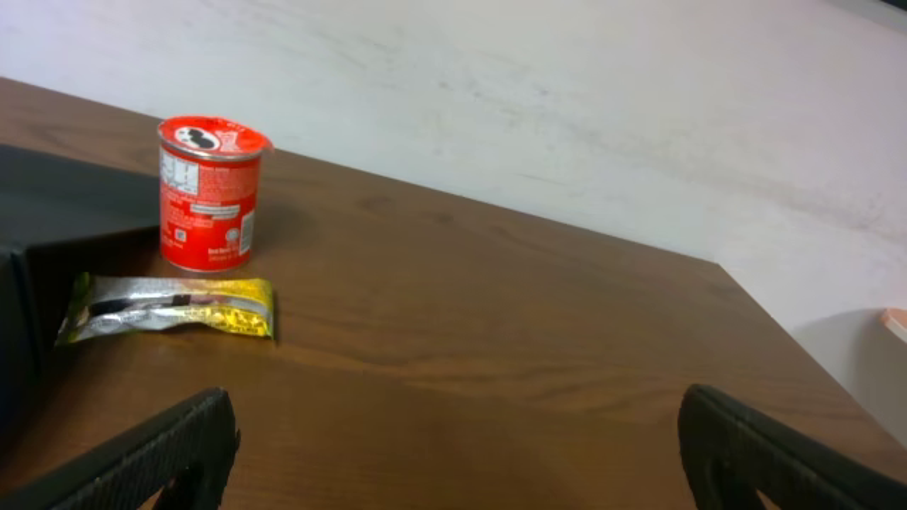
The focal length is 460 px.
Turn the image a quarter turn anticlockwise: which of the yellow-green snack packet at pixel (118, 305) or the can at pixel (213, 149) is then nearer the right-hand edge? the yellow-green snack packet
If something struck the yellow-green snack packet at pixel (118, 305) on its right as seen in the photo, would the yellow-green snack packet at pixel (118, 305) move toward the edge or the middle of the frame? the edge
